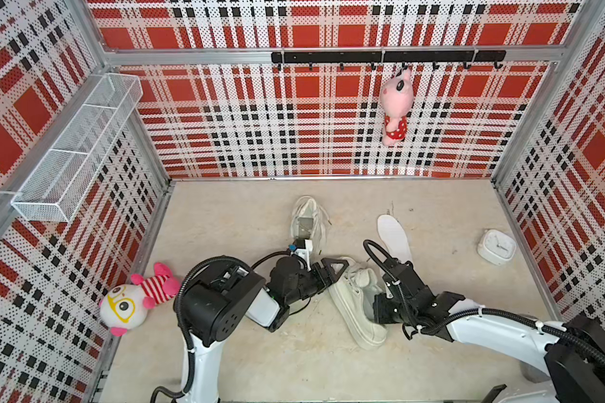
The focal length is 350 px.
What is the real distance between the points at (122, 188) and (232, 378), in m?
0.626
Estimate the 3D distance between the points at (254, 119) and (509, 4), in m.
0.733
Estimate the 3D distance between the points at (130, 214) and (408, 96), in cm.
88.5
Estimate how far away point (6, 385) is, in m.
0.642
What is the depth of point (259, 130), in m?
1.136
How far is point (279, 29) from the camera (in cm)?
87.7
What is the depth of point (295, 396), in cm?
79.7
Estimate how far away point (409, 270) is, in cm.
69.2
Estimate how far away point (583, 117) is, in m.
0.886
